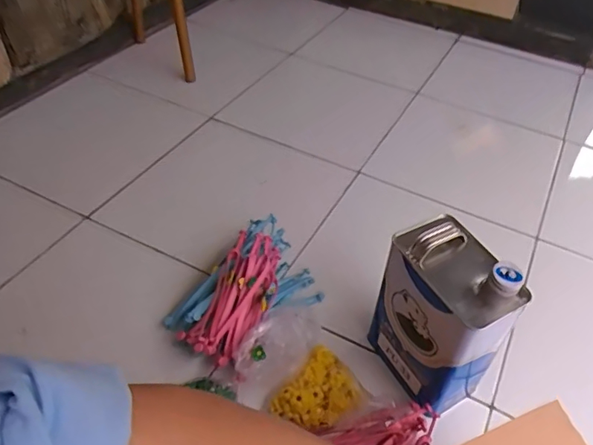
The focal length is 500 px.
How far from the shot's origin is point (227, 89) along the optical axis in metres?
1.243

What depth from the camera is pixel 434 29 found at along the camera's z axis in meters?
1.483

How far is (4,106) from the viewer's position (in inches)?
43.50

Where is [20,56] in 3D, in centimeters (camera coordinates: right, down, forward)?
(-59.0, -35.5, 111.4)

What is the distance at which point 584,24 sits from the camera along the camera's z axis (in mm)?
1371

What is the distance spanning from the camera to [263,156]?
41.14 inches

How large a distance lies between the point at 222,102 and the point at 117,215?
0.388 metres

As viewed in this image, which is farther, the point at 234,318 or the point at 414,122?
the point at 414,122

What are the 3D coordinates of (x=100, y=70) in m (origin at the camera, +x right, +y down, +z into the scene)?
(-0.475, -0.371, 1.251)

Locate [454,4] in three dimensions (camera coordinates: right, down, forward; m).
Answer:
(0.471, -0.648, 1.445)

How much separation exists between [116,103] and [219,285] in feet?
2.035

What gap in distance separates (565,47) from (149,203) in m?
1.271

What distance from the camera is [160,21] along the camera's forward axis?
1.407 m

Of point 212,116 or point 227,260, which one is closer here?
point 227,260

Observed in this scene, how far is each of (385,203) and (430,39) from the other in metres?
0.683

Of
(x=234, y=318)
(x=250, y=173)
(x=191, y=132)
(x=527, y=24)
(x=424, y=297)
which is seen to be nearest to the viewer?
(x=424, y=297)

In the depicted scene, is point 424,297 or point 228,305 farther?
point 228,305

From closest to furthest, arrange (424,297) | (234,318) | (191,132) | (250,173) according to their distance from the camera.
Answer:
(424,297)
(234,318)
(250,173)
(191,132)

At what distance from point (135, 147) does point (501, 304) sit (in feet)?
2.808

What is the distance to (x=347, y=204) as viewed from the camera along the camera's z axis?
1022 mm

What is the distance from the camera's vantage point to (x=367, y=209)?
1044 millimetres

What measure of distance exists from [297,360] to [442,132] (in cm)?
70.4

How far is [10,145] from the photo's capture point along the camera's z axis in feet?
3.557
